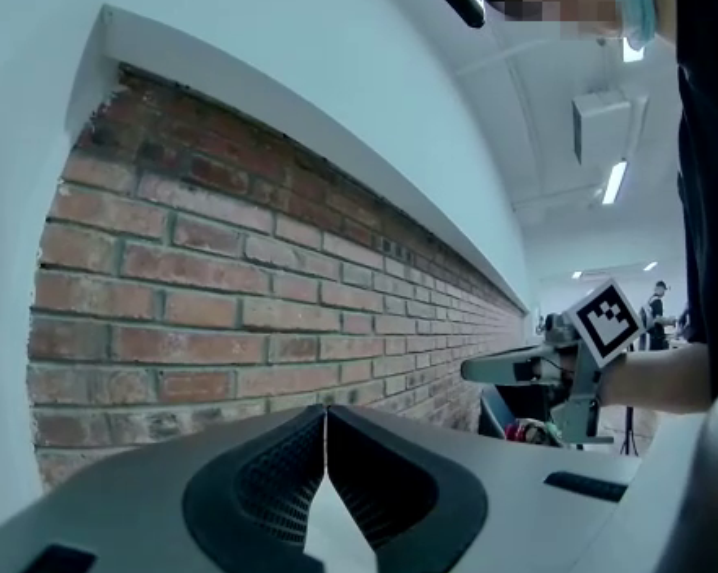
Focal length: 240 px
- In this picture, how far from the camera is the surface at (355, 217)?
- 0.648 m
- In this picture, how far from the camera is the surface at (352, 74)?
- 0.456 m
- In this picture, how far from the camera is the surface at (127, 114)?
- 0.238 m
- In this picture, how far from the camera is the surface at (238, 248)?
- 0.385 m
- In this picture, how far from the camera is the surface at (153, 161)?
- 0.278 m
- In this picture, how far from the camera is the surface at (217, 389)?
- 0.326 m
